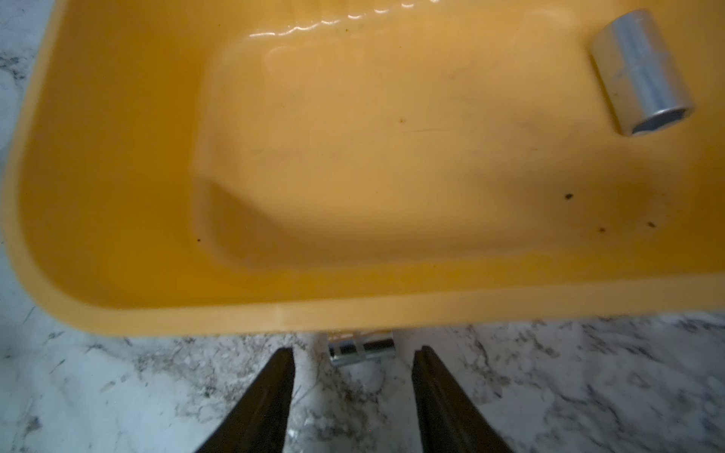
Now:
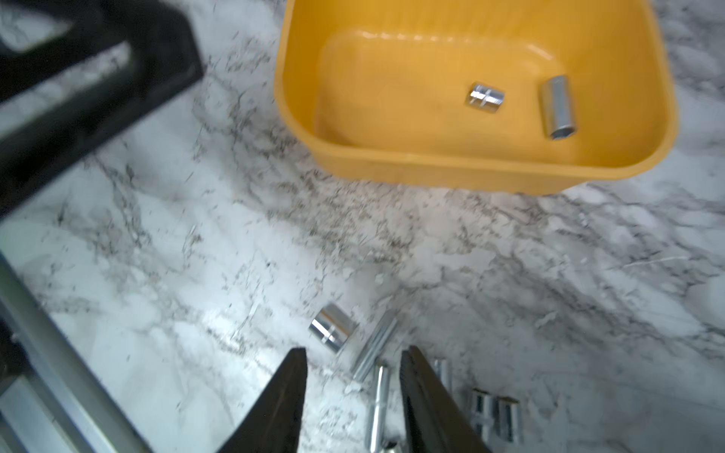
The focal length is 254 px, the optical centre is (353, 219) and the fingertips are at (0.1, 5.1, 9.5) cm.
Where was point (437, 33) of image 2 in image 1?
[381, 3]
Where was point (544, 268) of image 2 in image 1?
[670, 415]
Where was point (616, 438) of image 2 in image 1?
out of view
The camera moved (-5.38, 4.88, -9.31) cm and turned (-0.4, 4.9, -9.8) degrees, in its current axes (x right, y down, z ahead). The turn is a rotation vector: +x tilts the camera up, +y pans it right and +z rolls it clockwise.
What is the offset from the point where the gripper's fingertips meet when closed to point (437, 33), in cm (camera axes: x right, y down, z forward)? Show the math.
Match in image 1: (381, 3)
Lens distortion: small
Without the rotation = (381, 3) rotated by (0.4, -4.9, 9.8) degrees = (396, 9)
Parallax in x = 396 - 437 = -41 px
Pixels from centre = 396 - 353 = 43 px
Depth = (focal length * move right - pixels from centre * move ahead) / parallax = (254 * (-5.38) - 43 * (-9.31)) / (-41) = (-1366.52 - (-400.33)) / (-41) = -966.19 / (-41) = 23.6 cm
Right of the camera ~ 7.9 cm
Down from the camera ~ -16.1 cm
From the fingertips = (right, down, depth) - fingertips = (7.9, -16.1, 23.6) - (0.1, 5.1, 9.5) = (7.8, -21.2, 14.1) cm
Between the fingers? no
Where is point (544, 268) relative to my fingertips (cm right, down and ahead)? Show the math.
Match in image 1: (670, 415)
Lens distortion: small
Without the rotation = (670, 415) rotated by (0.4, -4.9, 9.8) degrees = (585, 440)
Parallax in y = 440 - 268 = 172 px
Pixels from centre = 440 - 219 = 221 px
Depth = (focal length * move down - pixels from centre * move ahead) / parallax = (254 * 4.88 - 221 * (-9.31)) / 172 = (1239.52 - (-2057.51)) / 172 = 3297.03 / 172 = 19.2 cm
Right of the camera ~ 14.5 cm
Down from the camera ~ 3.4 cm
From the fingertips = (right, down, depth) - fingertips = (14.5, 3.4, 19.2) - (0.1, 5.1, 9.5) = (14.4, -1.7, 9.7) cm
Between the fingers? no
